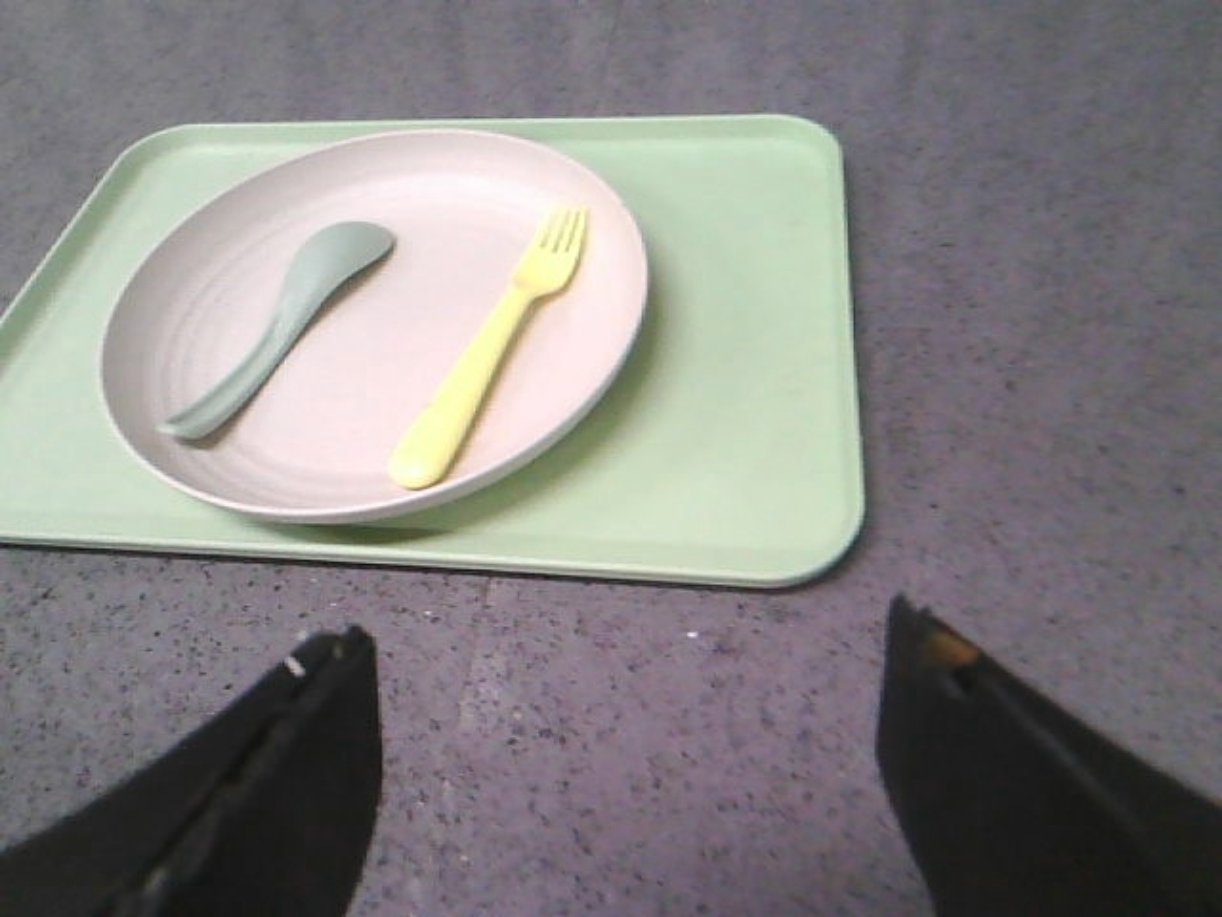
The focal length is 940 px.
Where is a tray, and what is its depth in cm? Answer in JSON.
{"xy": [711, 472], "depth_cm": 34.9}
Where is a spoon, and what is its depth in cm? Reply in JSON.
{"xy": [340, 249], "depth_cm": 42.7}
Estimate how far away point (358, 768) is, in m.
0.108
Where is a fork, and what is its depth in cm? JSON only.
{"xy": [430, 444], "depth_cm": 35.9}
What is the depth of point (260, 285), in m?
0.434
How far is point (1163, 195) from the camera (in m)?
0.422
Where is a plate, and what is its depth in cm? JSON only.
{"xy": [464, 199], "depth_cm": 45.7}
